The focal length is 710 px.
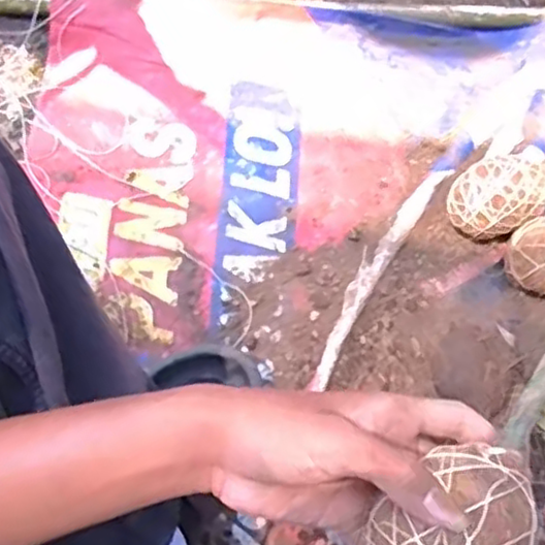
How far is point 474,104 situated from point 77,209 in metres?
0.420

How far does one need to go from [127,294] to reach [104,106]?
21.2 cm

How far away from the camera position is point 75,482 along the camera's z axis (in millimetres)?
309

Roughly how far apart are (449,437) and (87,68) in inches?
23.59

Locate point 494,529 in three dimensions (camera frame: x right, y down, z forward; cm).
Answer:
(9.0, 10.4, 28.4)

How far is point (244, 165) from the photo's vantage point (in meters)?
0.721

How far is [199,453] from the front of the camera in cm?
31.5

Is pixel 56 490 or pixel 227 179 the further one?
pixel 227 179

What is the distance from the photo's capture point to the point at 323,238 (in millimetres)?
693

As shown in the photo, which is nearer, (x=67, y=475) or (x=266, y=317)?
(x=67, y=475)

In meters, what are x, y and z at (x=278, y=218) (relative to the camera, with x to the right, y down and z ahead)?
(0.006, -0.054, 0.700)

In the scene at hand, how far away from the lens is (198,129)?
0.751 meters

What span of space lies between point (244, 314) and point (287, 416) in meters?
0.375

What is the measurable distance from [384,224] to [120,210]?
0.861 feet

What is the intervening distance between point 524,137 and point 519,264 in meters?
0.165

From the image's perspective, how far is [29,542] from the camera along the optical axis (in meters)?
0.317

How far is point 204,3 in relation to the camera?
0.762 meters

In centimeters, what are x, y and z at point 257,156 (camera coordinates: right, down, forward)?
(-1.5, -11.9, 72.6)

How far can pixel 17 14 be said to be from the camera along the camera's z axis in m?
0.780

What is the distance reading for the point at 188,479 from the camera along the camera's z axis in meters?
0.323

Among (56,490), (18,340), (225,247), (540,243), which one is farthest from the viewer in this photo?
(225,247)

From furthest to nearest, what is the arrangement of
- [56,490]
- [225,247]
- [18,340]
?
1. [225,247]
2. [18,340]
3. [56,490]

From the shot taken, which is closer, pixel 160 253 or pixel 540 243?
pixel 540 243
